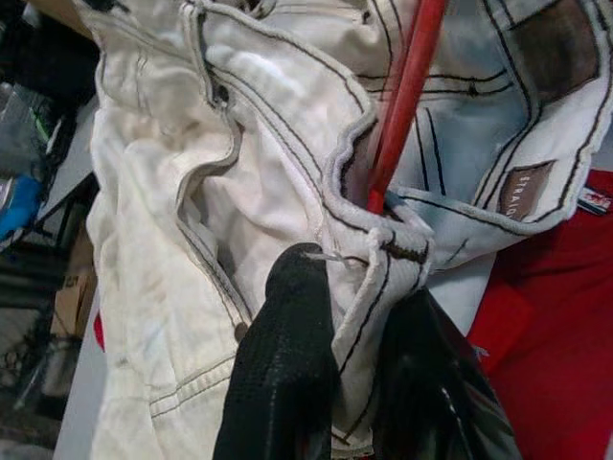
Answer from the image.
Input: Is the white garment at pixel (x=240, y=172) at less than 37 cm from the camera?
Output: yes
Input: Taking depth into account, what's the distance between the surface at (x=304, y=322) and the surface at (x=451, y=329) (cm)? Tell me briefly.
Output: Looks like 2.3 cm.
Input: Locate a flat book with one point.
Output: I don't see a flat book.
